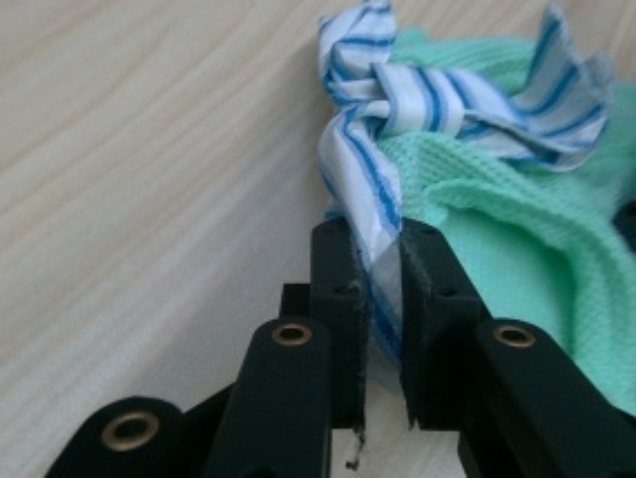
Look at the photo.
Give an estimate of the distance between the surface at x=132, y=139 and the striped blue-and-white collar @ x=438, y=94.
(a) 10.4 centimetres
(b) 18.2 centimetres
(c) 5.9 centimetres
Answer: a
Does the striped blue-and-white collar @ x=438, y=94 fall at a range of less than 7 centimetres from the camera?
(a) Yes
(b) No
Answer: b
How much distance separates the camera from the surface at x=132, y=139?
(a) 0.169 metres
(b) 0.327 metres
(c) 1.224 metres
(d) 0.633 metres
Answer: a
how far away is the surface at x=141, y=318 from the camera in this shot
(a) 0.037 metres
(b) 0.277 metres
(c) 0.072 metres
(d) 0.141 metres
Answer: d
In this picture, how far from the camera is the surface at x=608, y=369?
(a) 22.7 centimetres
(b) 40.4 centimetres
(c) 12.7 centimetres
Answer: c
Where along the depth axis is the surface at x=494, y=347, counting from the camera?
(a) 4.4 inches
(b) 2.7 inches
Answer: b
